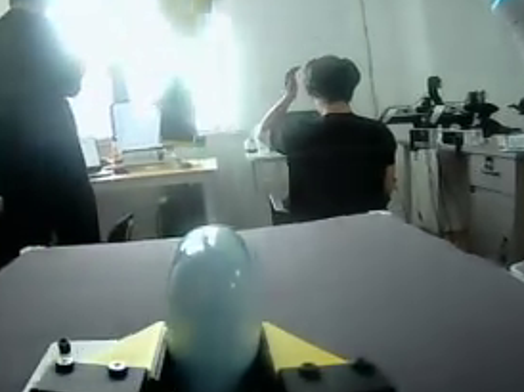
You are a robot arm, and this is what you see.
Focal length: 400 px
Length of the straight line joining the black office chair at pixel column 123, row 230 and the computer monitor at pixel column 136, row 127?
about 36.6 inches
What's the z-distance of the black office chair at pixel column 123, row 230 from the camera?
about 64.6 inches
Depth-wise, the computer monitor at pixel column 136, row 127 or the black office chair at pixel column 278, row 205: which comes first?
the black office chair
